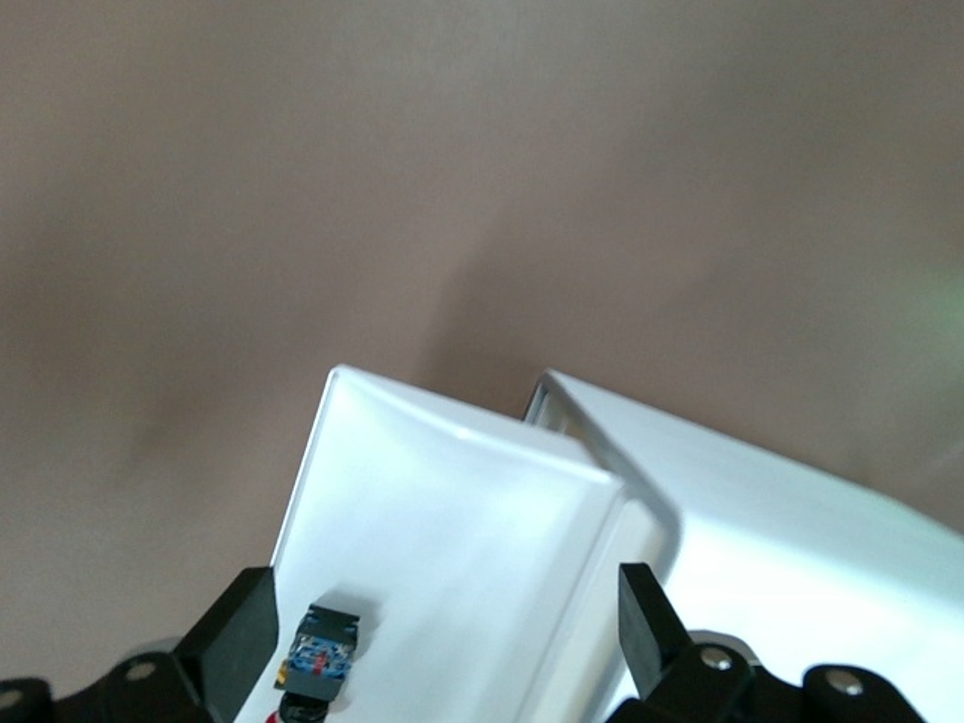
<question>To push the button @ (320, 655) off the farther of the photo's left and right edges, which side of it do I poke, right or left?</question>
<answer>left</answer>
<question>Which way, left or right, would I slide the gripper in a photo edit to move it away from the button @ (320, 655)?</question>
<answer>right</answer>
